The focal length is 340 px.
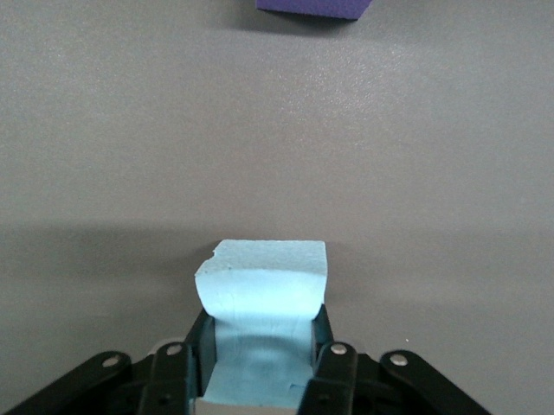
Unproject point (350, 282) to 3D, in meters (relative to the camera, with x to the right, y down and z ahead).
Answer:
(0.047, 0.048, 0.221)

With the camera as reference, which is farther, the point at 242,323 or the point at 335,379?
the point at 242,323

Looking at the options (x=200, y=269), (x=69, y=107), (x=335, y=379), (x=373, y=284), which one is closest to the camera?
(x=335, y=379)

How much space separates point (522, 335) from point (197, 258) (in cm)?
23.5

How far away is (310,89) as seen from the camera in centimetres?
20.3

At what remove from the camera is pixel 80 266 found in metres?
0.203

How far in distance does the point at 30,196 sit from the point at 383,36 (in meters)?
0.231

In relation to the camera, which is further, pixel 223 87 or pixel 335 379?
pixel 223 87

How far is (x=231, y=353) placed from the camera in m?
0.152

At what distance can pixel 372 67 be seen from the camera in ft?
0.671

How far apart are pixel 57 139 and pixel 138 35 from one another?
0.250 feet

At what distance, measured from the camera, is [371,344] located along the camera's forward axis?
8.96 inches

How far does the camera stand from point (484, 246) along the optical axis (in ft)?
0.743

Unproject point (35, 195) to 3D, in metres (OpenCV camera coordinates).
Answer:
(-0.144, -0.008, 0.195)

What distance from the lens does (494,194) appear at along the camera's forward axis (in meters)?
0.223

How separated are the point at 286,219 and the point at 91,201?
118 mm

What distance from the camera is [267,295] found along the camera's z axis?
0.478 feet

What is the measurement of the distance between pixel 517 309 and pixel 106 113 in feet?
0.986

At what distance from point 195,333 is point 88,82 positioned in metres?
0.155

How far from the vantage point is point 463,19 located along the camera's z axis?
20.6 cm

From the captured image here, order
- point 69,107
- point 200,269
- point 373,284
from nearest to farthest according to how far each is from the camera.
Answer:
point 200,269 < point 69,107 < point 373,284

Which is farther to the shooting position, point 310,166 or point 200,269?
point 310,166

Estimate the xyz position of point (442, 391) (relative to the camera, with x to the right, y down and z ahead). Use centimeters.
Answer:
(4.6, 5.1, 9.3)
